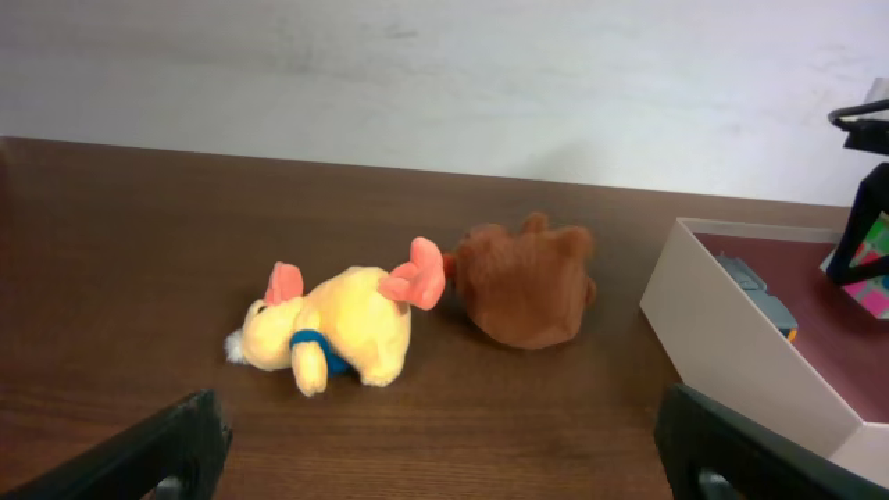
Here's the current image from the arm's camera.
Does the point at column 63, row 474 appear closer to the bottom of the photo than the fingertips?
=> yes
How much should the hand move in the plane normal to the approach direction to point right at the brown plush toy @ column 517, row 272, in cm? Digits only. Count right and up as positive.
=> (5.1, -8.6)
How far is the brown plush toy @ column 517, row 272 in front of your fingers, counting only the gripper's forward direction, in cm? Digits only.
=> 21.7
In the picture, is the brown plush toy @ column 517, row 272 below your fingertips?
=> no
